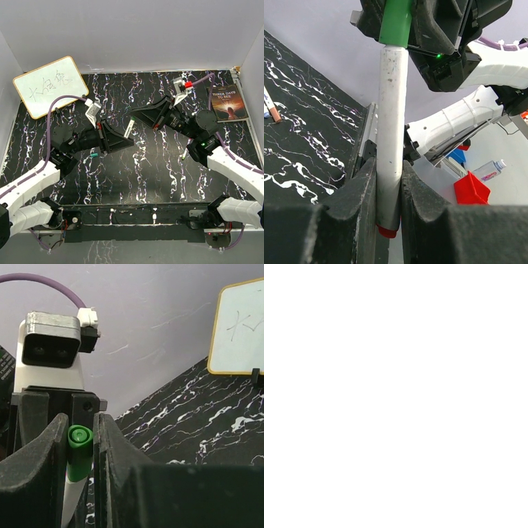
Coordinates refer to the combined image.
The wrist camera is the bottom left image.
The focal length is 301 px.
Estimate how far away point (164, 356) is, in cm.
79.1
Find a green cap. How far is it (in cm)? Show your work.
Pixel: (79, 454)
Opposite edges: (79, 480), (80, 425)
Apparent size = √((80 - 79)² + (480 - 425)²) = 55 px
Physical size ≈ 2.5 cm
Depth = focal length · physical size / apparent size = 301 · 2.5 / 55 = 13.7 cm
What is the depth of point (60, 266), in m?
0.663
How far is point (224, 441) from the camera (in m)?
0.542
